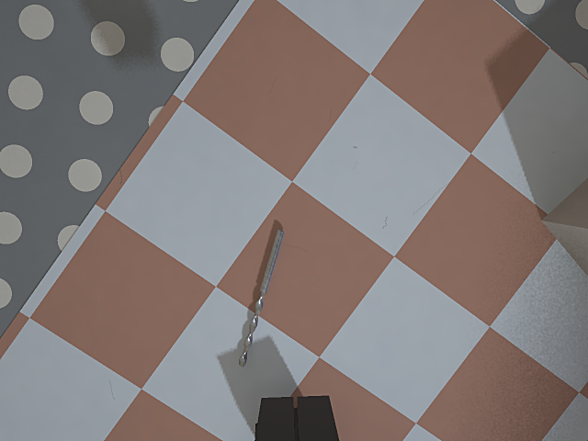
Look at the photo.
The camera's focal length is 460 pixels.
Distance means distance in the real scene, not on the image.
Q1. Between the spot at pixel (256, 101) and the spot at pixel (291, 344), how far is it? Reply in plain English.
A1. The direct distance between the spot at pixel (291, 344) and the spot at pixel (256, 101) works out to 0.099 meters.

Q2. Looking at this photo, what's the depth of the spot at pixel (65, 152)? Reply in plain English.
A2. Relative to the camera, the spot at pixel (65, 152) sits at a depth of 0.175 meters.

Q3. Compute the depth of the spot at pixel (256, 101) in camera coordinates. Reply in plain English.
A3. The distance from the camera to the spot at pixel (256, 101) is 0.177 meters.

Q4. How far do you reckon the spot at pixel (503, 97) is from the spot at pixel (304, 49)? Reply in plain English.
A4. The straight-line distance between the spot at pixel (503, 97) and the spot at pixel (304, 49) is 0.083 meters.

